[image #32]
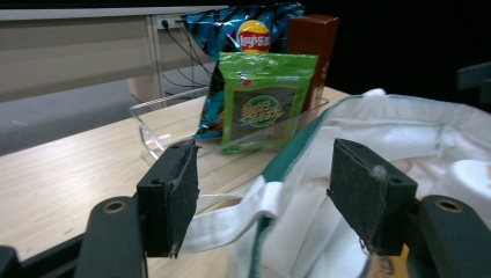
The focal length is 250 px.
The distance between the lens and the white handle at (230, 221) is 5.3 inches.
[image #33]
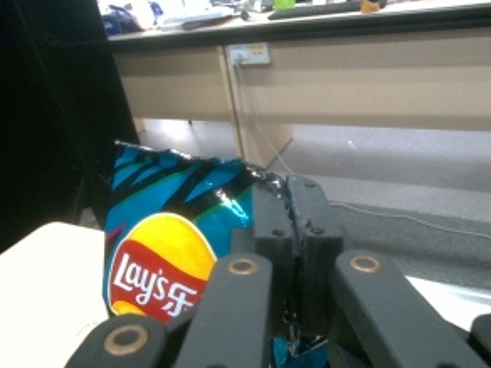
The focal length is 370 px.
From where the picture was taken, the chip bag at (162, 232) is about 5.4 inches away.
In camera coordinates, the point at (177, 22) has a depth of 61.0 inches.
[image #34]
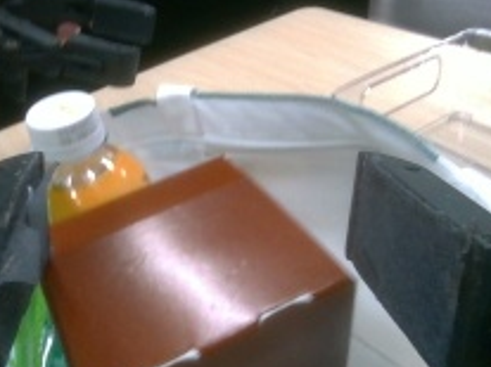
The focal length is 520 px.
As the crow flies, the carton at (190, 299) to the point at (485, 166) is 14.2 inches.
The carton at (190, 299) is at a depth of 4.4 inches.
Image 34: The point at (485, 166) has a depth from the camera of 16.5 inches.
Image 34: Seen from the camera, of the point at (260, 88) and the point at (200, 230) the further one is the point at (260, 88).
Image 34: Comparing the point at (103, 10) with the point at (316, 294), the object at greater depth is the point at (103, 10).
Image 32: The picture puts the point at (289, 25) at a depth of 13.9 inches.
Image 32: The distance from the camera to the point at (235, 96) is 13.2 inches.
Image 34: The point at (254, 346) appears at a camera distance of 4.3 inches.
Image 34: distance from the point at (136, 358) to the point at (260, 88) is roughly 18.2 inches
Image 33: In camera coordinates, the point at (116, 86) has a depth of 46.7 inches.
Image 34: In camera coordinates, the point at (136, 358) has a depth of 4.0 inches.
